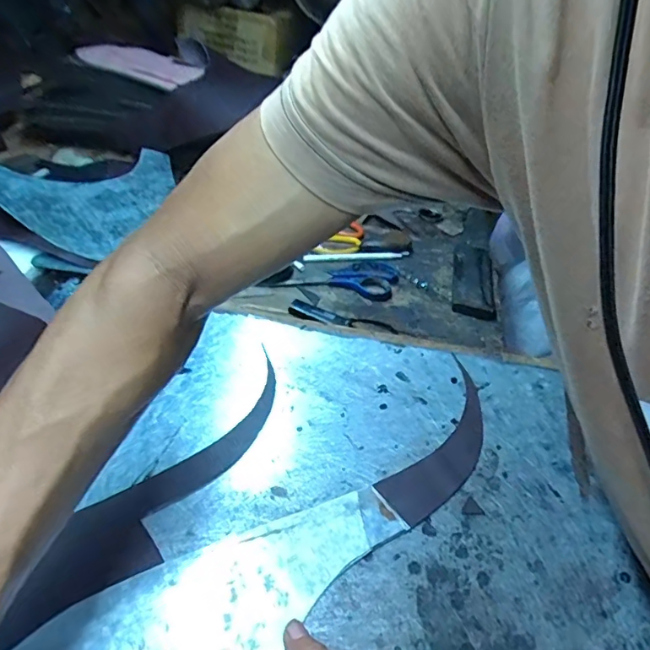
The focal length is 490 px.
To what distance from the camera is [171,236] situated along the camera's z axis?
0.283 metres

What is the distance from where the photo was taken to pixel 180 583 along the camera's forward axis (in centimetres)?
35.2

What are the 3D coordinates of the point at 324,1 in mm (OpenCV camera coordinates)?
(-1, -671, 1009)

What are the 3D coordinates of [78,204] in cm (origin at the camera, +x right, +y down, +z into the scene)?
(-32.5, -15.9, 64.3)

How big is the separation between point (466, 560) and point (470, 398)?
161 millimetres

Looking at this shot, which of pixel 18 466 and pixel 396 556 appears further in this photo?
pixel 396 556

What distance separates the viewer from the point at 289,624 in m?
0.335

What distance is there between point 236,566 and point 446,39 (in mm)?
360

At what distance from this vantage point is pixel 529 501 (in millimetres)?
415

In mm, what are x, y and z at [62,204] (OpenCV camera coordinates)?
(-341, -157, 634)

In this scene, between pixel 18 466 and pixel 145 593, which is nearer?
pixel 18 466

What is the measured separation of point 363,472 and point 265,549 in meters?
0.105

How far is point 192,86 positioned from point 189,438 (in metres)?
0.654

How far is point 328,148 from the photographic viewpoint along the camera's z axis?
24.4 centimetres

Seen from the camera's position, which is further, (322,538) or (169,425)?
(169,425)

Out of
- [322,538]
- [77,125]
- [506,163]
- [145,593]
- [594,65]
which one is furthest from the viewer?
[77,125]

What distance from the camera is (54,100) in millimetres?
793

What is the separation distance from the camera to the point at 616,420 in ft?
0.858

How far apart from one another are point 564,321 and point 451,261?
18.72 inches

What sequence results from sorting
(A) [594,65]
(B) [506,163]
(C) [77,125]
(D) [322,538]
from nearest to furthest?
(A) [594,65] → (B) [506,163] → (D) [322,538] → (C) [77,125]

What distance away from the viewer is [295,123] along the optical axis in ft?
0.807

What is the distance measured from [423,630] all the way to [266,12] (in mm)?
1188

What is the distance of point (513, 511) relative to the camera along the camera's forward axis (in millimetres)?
409
